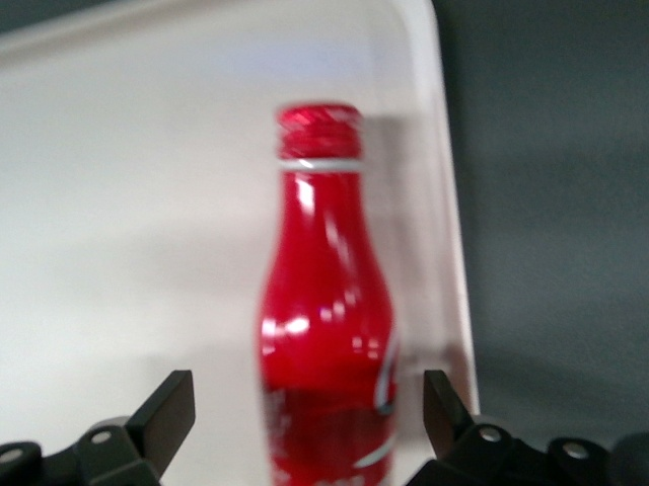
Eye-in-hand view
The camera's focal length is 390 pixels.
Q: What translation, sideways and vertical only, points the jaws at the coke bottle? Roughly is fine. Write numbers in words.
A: Right eight millimetres, up twenty-seven millimetres.
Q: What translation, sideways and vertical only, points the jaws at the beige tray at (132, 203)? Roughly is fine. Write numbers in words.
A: Left eighty-three millimetres, up sixty-eight millimetres.
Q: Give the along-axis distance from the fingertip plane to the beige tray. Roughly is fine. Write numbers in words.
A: Thirty-six millimetres.
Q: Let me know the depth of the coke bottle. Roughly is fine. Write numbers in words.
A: One hundred thirty-six millimetres.
